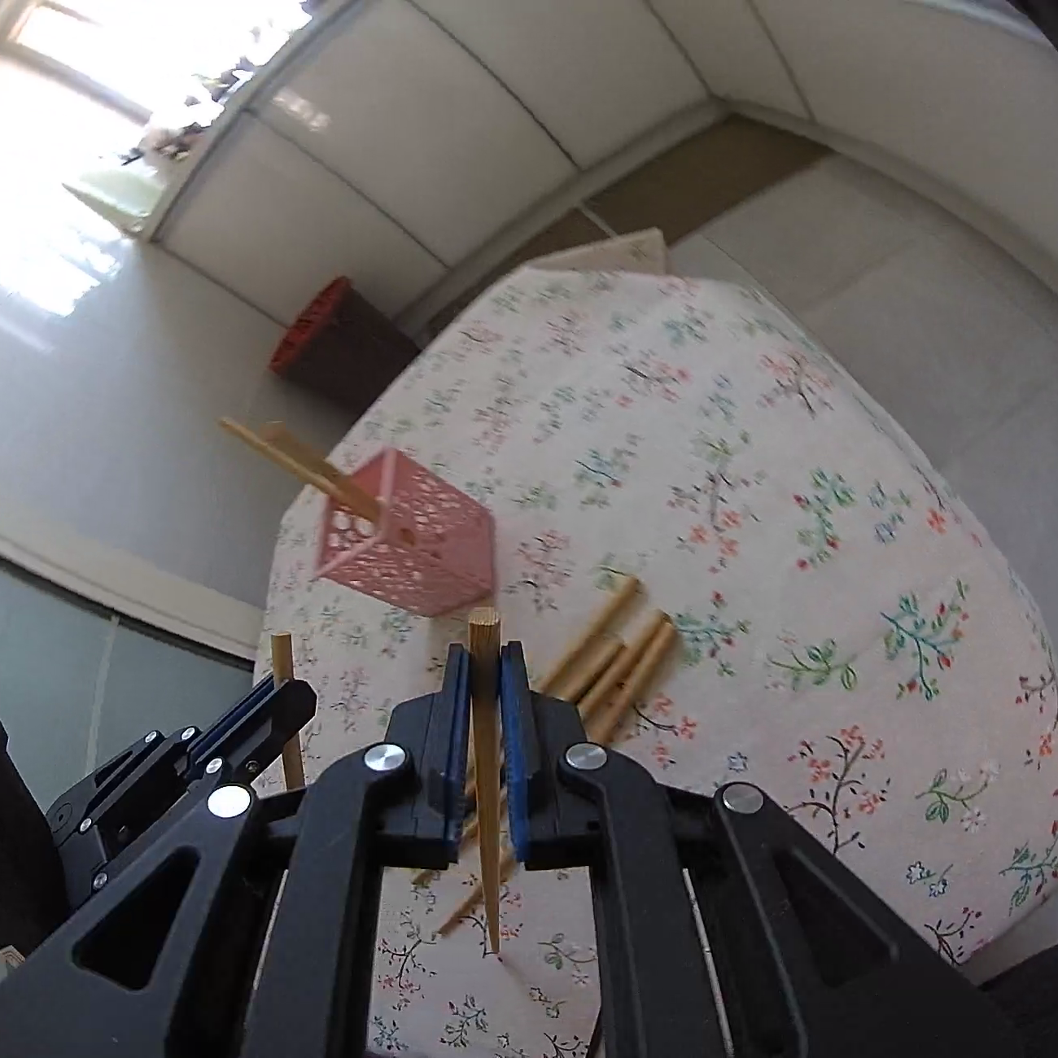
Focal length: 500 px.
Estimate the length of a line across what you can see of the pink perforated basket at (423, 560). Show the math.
Physical span ≈ 9.1 cm
Opposite edges: (387, 602), (436, 476)
Span in pixels = √((436 - 387)² + (602 - 476)²) = 135 px
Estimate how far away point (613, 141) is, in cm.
84.8
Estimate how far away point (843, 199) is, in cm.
51.3
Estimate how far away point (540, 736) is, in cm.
8.9
